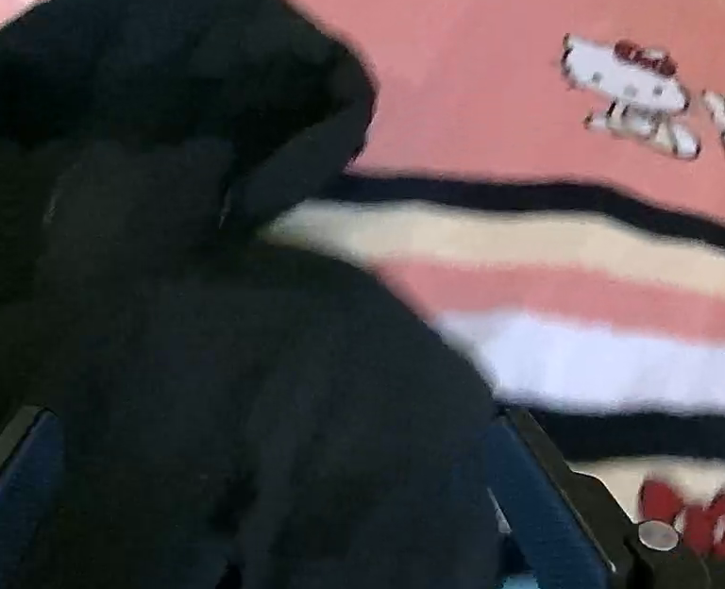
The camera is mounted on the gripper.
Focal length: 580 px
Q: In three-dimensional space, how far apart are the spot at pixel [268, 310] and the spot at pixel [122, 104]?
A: approx 0.261 metres
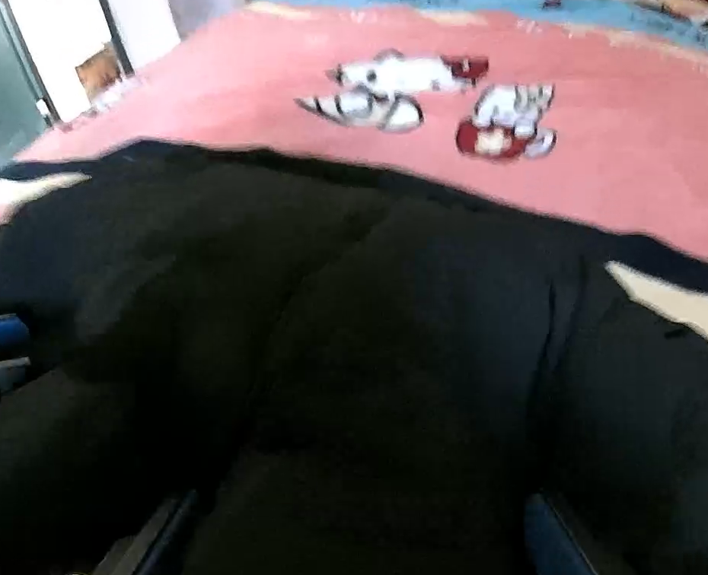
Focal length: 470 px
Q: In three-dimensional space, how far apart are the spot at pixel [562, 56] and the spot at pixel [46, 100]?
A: approx 2.038 metres
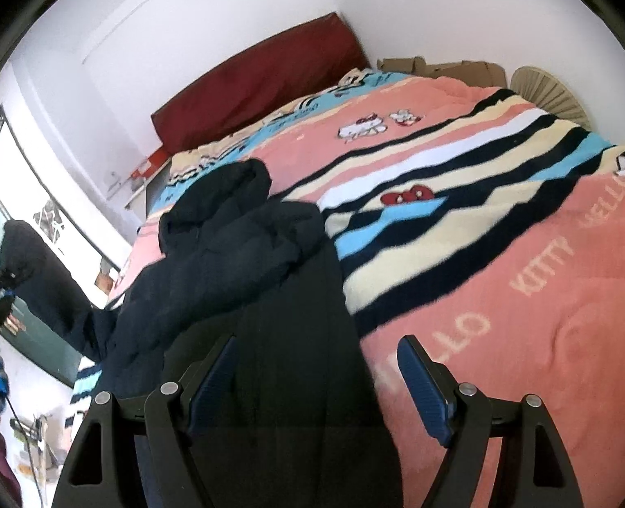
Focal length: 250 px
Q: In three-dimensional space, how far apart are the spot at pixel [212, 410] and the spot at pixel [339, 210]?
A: approx 0.367 metres
